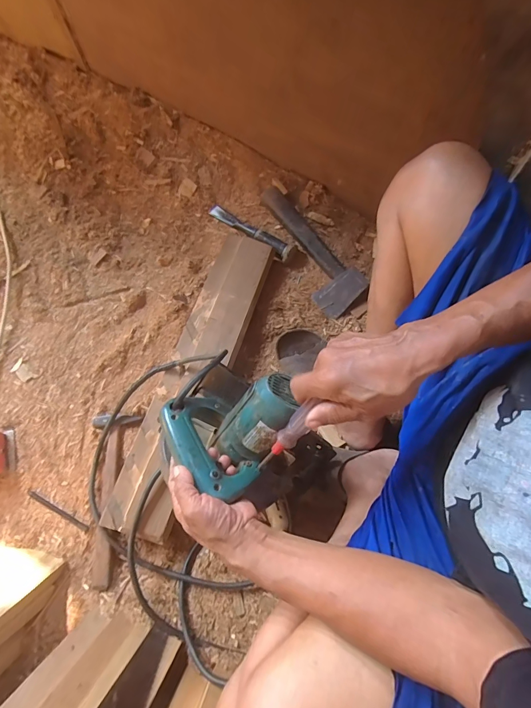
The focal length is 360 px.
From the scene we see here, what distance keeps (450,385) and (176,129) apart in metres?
0.85

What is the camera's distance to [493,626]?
0.947 feet

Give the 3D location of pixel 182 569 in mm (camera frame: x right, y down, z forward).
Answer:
(-138, 359, 592)

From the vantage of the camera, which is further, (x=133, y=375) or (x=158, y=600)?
(x=133, y=375)

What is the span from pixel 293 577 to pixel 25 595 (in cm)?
42.9

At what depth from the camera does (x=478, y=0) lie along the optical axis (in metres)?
0.37

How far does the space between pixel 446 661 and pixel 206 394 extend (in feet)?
1.44

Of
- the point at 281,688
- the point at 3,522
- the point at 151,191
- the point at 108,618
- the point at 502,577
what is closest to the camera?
the point at 502,577

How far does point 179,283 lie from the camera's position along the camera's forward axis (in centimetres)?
77.2

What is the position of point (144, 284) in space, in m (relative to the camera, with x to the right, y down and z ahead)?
(-0.266, -0.153, 0.784)

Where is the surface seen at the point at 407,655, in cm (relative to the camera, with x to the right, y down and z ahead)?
(12.3, 26.0, 30.8)

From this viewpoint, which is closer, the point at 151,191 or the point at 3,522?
the point at 3,522

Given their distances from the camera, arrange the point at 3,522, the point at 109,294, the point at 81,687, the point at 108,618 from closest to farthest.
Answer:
the point at 81,687 → the point at 108,618 → the point at 3,522 → the point at 109,294

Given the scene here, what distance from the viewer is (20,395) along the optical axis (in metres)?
0.69

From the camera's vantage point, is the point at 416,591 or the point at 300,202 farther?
the point at 300,202

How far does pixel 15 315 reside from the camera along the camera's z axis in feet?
2.47

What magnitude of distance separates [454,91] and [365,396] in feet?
1.49

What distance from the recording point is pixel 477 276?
1.453 ft

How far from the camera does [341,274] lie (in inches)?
29.69

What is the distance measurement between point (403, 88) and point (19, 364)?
2.714 ft

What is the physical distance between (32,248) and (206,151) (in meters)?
0.46

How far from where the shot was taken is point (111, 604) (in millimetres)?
564

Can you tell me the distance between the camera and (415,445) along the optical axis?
454 millimetres
